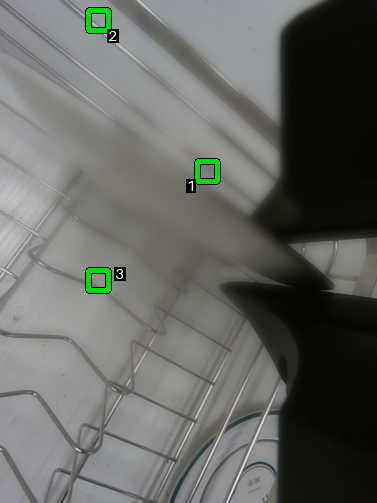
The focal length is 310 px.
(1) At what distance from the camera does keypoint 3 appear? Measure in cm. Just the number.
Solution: 23.8
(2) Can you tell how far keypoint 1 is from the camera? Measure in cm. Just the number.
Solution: 28.0
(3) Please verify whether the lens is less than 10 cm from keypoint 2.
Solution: no
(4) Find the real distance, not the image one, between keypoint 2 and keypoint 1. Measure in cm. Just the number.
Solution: 15.3
